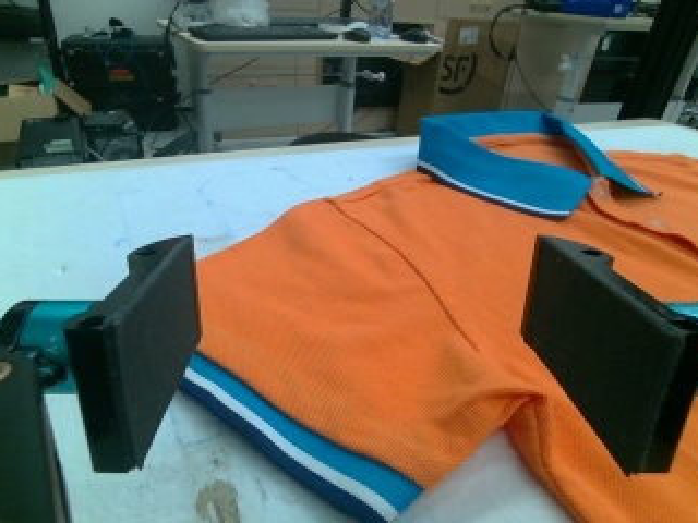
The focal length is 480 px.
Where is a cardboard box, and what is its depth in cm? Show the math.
Location: (456, 83)
Edge pixels: (404, 70), (505, 86)
Size in the image = √((505 − 404)² + (86 − 70)²) = 102 px
Physical size ≈ 56.2 cm
Distance = focal length × physical size / size in the image = 480 × 56.2 / 102 = 264.5 cm
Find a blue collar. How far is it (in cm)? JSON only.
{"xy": [531, 186], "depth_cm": 33.1}
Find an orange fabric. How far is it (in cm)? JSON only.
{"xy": [363, 299], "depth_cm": 22.1}
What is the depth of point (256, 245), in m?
0.262
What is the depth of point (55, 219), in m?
0.274
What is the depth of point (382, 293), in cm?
22.7
